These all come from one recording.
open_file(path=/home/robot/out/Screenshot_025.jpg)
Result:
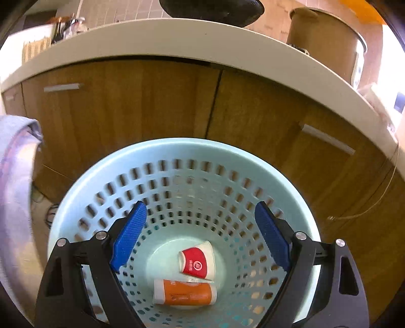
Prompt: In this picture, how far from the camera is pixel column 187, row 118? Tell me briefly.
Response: 22.9 centimeters.

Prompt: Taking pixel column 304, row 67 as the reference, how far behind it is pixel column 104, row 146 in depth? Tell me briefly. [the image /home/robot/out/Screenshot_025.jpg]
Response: by 15.1 centimeters

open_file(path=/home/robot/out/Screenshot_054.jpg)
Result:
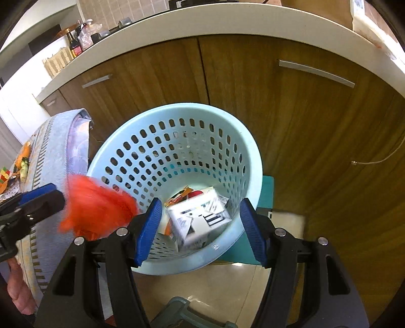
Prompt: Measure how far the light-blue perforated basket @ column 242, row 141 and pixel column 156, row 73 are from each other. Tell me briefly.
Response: roughly 22.1 centimeters

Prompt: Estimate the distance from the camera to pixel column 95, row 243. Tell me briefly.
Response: 6.4 centimeters or so.

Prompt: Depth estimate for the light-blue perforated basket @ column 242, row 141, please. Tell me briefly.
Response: 19.9 centimeters from the camera.

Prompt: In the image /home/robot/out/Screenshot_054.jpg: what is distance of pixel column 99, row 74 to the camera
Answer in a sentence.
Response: It's roughly 28.4 centimeters from the lens.

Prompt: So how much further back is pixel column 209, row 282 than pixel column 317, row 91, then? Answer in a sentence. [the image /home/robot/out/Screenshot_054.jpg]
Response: Pixel column 209, row 282 sits 41.6 centimeters further back.

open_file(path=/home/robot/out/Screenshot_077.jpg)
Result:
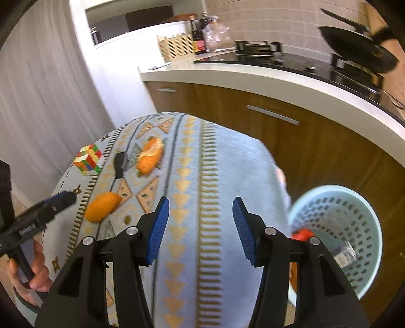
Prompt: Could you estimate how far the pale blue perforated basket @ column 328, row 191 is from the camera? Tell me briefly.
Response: Close to 24.6 centimeters.

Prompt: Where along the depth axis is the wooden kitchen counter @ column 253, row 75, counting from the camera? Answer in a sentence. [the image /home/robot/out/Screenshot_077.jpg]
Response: I'd estimate 29.9 centimeters.

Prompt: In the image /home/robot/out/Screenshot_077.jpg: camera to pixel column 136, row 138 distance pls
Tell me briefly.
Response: 37.7 centimeters from the camera.

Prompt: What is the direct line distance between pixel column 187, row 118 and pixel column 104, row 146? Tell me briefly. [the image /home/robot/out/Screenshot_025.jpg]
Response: ~20.0 centimeters

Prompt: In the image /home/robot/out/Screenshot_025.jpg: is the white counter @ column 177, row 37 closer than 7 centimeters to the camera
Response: No.

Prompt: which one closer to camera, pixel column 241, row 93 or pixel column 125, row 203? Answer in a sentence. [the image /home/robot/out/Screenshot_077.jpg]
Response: That's pixel column 125, row 203.

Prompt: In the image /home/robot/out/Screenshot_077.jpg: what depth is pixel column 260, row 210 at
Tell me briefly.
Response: Roughly 20.7 centimeters from the viewpoint.

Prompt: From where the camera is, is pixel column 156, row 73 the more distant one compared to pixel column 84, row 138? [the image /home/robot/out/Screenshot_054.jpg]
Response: Yes.

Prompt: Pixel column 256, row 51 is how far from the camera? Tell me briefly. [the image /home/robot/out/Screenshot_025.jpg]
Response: Roughly 14.1 centimeters from the viewpoint.

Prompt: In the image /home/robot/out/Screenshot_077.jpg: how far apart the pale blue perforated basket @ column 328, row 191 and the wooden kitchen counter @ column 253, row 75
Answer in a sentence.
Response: It's about 30.6 centimeters.

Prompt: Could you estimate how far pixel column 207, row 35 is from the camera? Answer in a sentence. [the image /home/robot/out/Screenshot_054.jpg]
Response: Pixel column 207, row 35 sits about 17.7 centimeters away.

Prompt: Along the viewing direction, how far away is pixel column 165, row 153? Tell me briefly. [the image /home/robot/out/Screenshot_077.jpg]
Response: About 31.8 centimeters from the camera.

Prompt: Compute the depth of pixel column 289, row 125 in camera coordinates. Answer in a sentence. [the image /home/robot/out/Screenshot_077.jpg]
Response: The depth is 32.6 centimeters.

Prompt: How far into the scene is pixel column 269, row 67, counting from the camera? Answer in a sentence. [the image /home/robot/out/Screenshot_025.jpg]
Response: That's 15.0 centimeters.

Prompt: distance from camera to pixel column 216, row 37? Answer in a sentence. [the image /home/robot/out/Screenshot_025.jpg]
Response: It's roughly 13.8 centimeters from the lens.

